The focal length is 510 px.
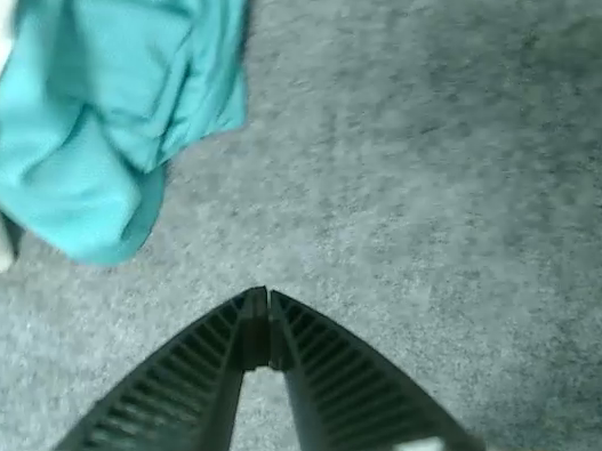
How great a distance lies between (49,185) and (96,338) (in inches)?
3.59

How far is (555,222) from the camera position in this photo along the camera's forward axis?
23.4cm

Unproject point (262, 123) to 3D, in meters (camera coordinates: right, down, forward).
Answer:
(-0.018, -0.048, 0.240)

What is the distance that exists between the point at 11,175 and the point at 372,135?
0.156 metres

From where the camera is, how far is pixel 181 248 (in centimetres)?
25.6

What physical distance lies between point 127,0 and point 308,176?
0.105 metres

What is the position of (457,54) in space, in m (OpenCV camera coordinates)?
(0.069, -0.075, 0.225)

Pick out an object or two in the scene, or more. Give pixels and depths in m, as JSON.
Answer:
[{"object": "teal shirt", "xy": [106, 109], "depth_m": 0.217}]

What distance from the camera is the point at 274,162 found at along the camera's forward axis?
0.243m

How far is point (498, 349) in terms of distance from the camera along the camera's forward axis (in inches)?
9.66

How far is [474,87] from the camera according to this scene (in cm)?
22.7

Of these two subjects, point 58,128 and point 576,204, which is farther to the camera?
point 576,204

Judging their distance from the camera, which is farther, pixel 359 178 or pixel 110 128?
pixel 359 178

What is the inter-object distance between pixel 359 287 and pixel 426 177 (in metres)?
0.061

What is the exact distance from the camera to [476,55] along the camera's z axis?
22.4 cm

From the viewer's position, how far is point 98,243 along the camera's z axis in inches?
9.08

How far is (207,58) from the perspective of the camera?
0.706 ft
